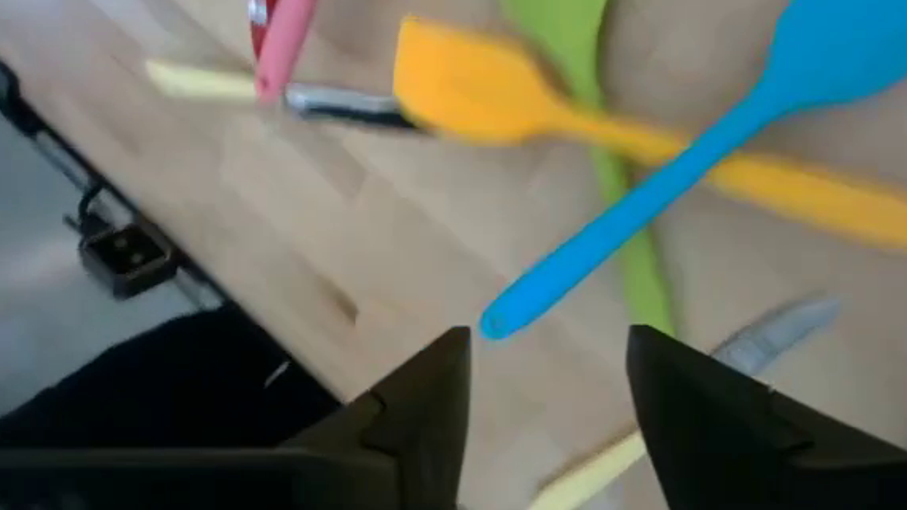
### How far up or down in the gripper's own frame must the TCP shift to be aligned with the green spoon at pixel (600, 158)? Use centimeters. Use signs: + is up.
2.2

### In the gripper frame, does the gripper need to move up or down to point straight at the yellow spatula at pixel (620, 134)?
up

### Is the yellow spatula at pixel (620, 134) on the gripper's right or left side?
right

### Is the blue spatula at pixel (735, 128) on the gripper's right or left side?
right

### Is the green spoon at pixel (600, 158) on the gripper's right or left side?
right

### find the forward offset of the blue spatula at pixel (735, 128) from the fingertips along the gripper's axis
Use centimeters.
7.6

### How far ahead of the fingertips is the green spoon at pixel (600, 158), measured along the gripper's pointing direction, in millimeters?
107

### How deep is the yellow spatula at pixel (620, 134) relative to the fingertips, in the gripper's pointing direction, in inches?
3.9

